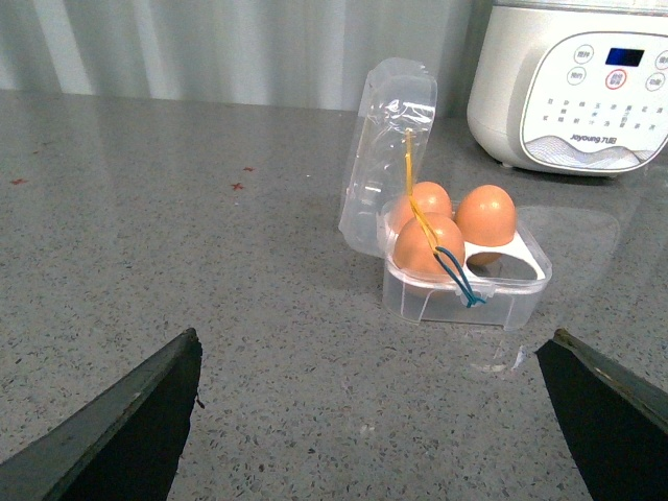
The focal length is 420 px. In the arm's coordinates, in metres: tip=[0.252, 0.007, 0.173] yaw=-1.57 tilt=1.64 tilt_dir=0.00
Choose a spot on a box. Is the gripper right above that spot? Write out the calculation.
Box: pixel (501, 299)
Spot straight below the gripper: below the image
Error right in the image ≈ 0.095 m
Error up in the image ≈ 0.130 m
Image right, in the arm's axes = (cos(yaw), sin(yaw)) = (cos(-1.57), sin(-1.57)) = (0.001, -1.000)
Image up, in the arm's axes = (-sin(yaw), cos(yaw)) = (1.000, 0.001)
Move = error right · image right + error up · image up = 0.095 · (0.001, -1.000) + 0.130 · (1.000, 0.001) = (0.130, -0.095) m
New position = tip + move = (0.252, 0.007) + (0.130, -0.095) = (0.382, -0.088) m
Distance to move = √(0.130² + (-0.095)²) = 0.161 m
Lined up (within 0.02 m)? 0.161 ≥ 0.02, so no
